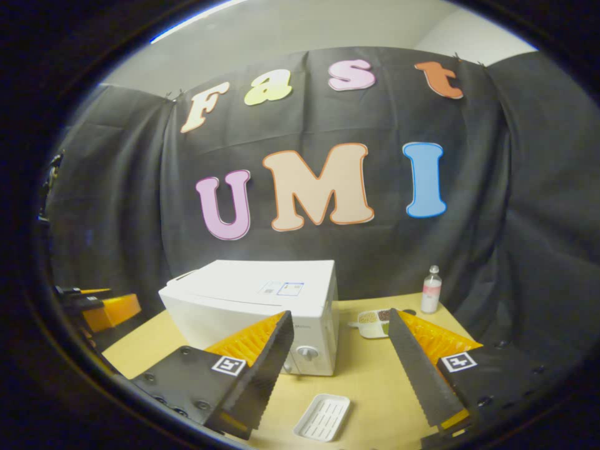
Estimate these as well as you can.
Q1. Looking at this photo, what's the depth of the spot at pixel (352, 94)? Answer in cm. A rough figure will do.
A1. 58 cm.

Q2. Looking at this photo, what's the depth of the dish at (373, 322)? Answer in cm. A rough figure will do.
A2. 53 cm.

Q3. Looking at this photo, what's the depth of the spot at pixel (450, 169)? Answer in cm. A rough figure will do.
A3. 54 cm.

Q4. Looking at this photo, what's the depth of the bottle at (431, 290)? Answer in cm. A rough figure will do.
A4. 49 cm.

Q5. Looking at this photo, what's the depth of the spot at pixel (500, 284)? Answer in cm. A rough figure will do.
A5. 50 cm.

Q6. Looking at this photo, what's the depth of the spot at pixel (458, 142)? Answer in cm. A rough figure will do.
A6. 51 cm.

